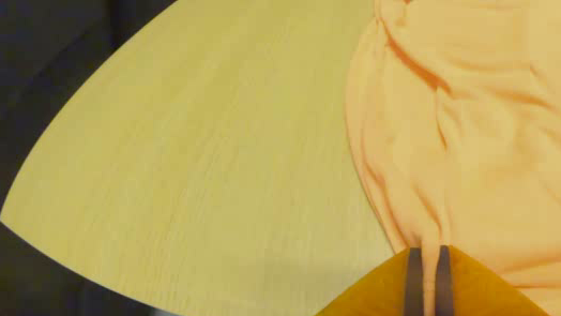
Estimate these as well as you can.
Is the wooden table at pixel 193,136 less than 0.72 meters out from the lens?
yep

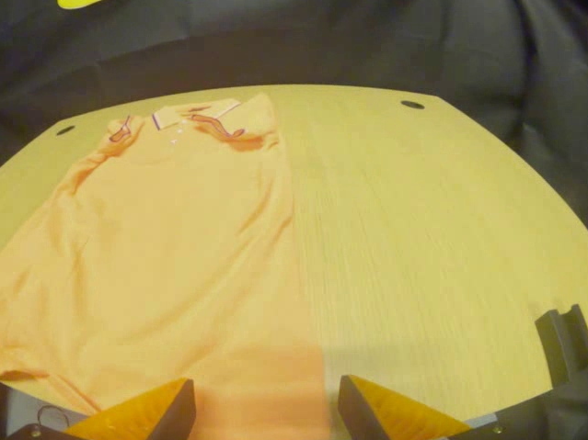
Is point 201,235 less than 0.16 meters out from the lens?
nope

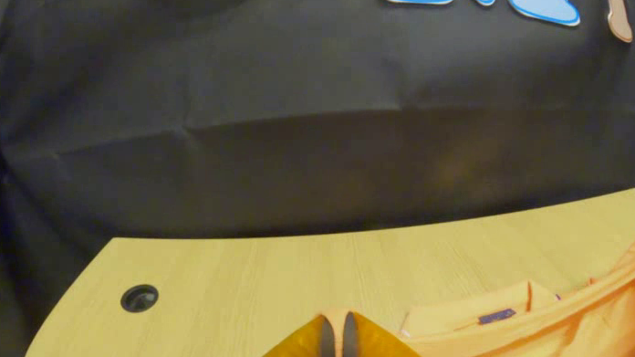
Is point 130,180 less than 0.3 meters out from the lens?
nope

